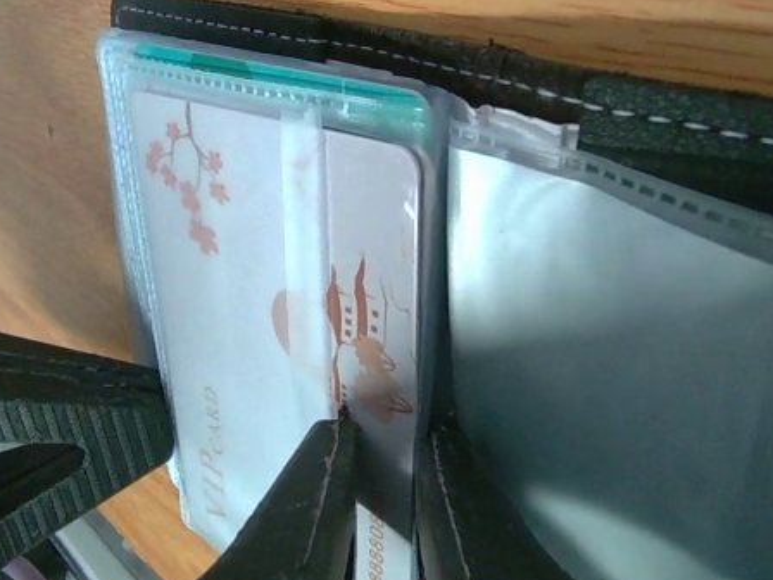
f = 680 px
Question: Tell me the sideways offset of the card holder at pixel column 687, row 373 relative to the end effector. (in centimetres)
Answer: 3.0 cm to the right or so.

